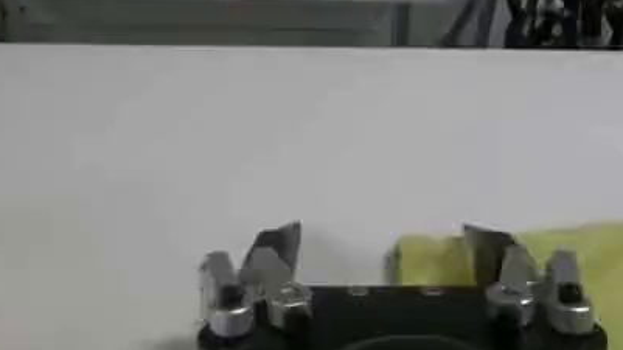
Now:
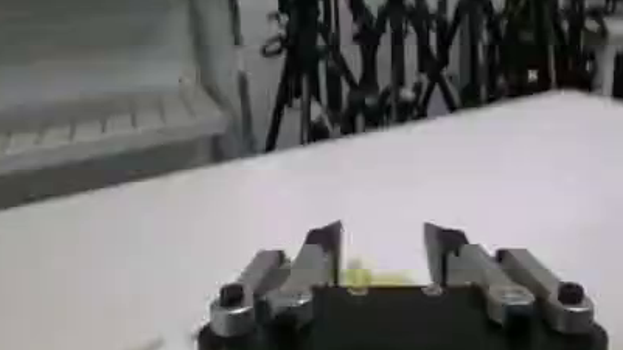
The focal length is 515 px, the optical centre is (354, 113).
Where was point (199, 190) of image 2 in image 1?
[529, 82]
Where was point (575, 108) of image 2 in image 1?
out of view
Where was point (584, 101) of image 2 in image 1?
out of view
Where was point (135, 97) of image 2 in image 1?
out of view
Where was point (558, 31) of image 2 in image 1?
out of view
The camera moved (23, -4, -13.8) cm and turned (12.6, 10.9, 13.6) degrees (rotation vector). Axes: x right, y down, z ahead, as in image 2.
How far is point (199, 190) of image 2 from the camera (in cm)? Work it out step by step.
Match in image 1: (529, 82)
Lens distortion: small
Without the rotation = (529, 82) rotated by (-12.6, -10.9, -13.6) degrees = (428, 167)
Parallax in x = 428 - 199 = 229 px
Pixels from centre = 428 - 354 = 74 px
Depth = (focal length * move right - pixels from centre * move ahead) / parallax = (515 * 23 - 74 * (-13.8)) / 229 = (11845 - (-1021.2)) / 229 = 12866.2 / 229 = 56.2 cm
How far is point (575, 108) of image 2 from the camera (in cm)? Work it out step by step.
Match in image 1: out of view, so can't triangulate
Estimated depth ≈ 76.6 cm
